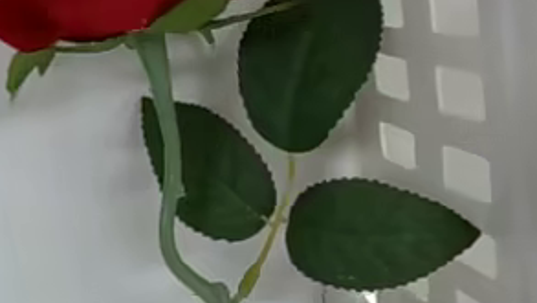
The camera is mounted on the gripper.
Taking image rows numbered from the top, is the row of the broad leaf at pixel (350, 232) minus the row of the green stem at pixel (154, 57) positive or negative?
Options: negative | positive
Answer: positive
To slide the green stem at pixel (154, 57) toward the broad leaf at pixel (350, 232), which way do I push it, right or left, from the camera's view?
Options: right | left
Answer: right
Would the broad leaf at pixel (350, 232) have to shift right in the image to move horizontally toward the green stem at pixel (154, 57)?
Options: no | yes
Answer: no
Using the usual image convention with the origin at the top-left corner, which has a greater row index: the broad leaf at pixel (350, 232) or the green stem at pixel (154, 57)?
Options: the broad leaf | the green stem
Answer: the broad leaf
